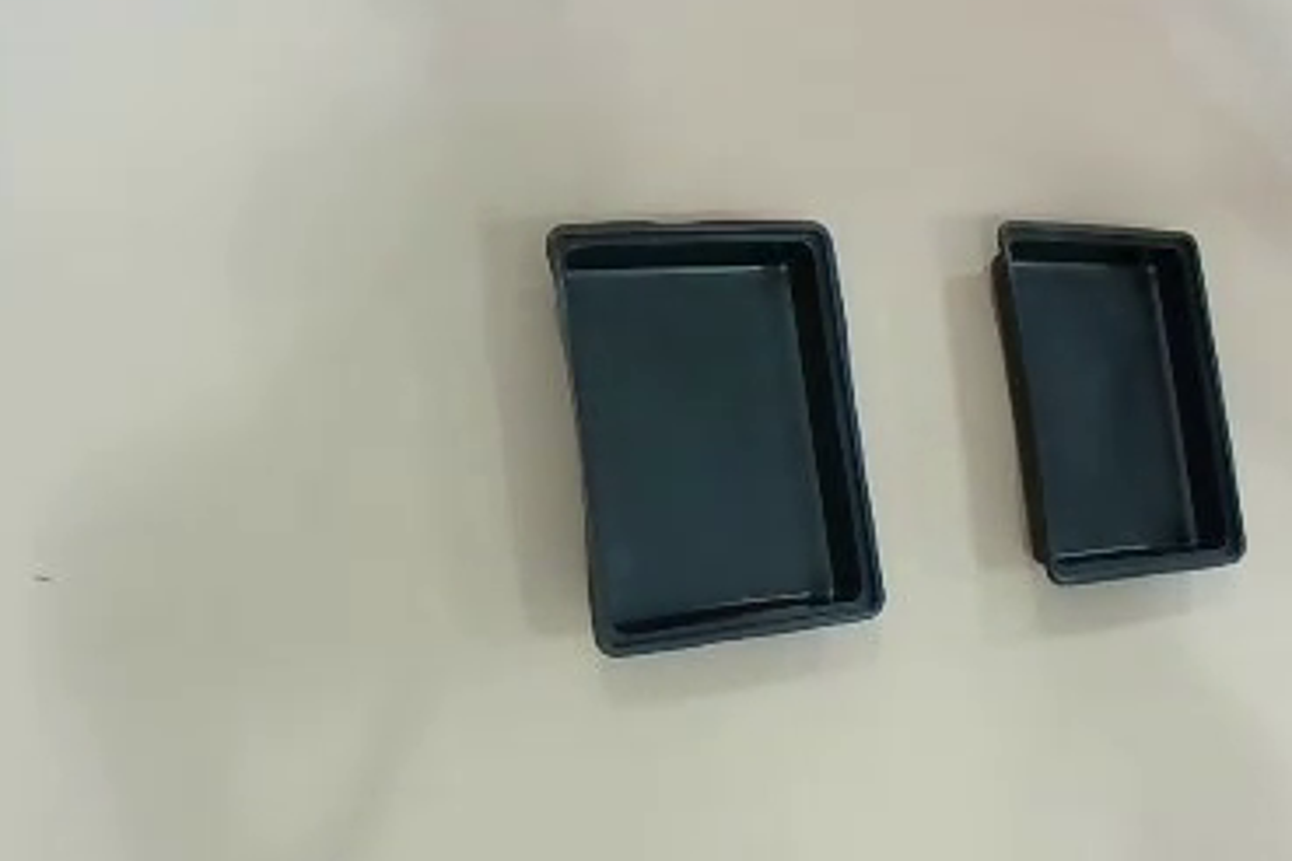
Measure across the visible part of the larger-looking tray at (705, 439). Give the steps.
Real size: about 19.1 cm
Edges: (682, 223), (742, 639)
Size in the image = sqrt((742 - 682)^2 + (639 - 223)^2) = 420 px
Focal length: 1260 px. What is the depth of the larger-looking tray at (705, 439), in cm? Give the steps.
Distance = focal length * real size / size in the image = 1260 * 19.1 / 420 = 57.3 cm
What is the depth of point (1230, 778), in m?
0.696
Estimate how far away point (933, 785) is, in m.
0.622
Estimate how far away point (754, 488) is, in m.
0.593
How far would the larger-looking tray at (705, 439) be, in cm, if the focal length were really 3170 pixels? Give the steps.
Distance = focal length * real size / size in the image = 3170 * 19.1 / 420 = 144.2 cm
